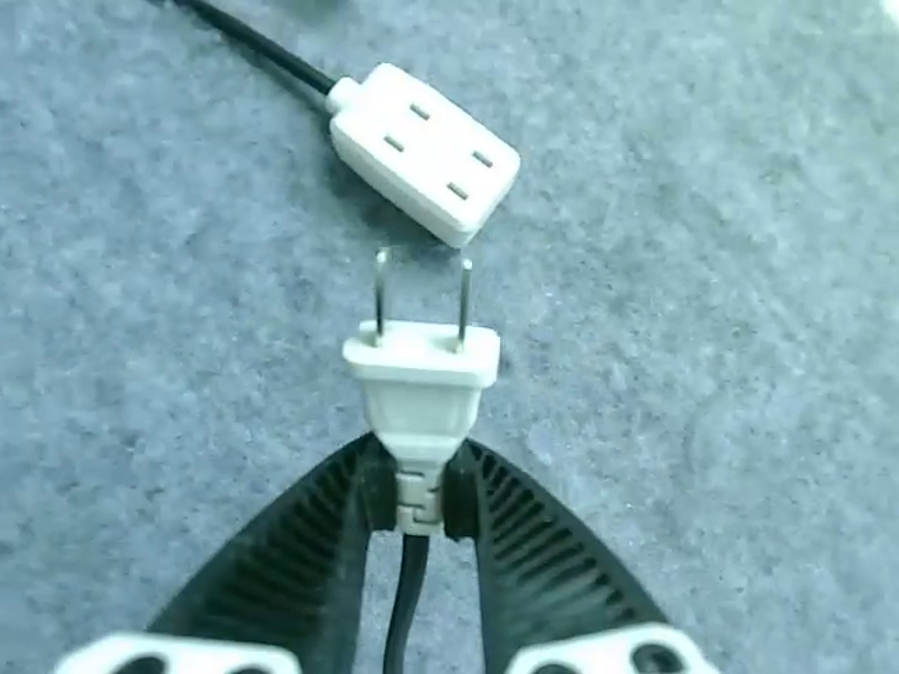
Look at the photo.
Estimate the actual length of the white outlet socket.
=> 5.6 cm.
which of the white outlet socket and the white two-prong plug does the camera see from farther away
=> The white outlet socket.
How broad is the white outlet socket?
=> 3.2 cm.
